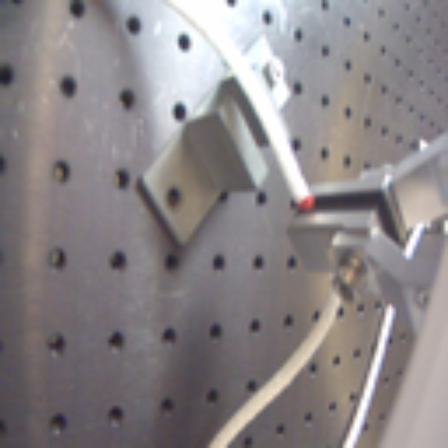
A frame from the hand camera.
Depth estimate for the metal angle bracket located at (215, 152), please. 15.3 centimetres
